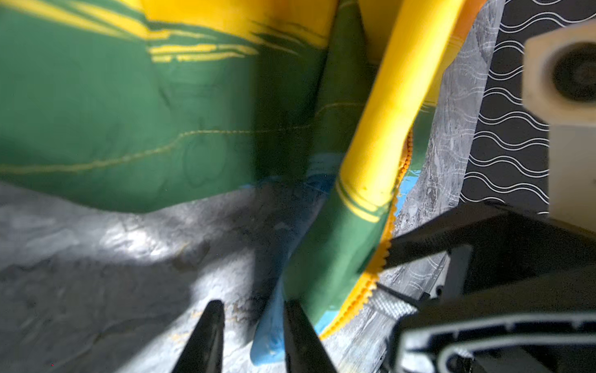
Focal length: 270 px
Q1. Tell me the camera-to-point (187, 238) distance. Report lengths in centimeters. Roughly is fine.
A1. 9 cm

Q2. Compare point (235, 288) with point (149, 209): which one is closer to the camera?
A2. point (149, 209)

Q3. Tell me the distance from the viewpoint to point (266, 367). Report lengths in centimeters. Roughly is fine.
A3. 15 cm

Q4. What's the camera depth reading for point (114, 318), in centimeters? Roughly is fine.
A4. 8 cm

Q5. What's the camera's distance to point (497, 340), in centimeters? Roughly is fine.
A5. 10 cm

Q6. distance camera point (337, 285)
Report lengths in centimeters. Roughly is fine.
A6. 10 cm

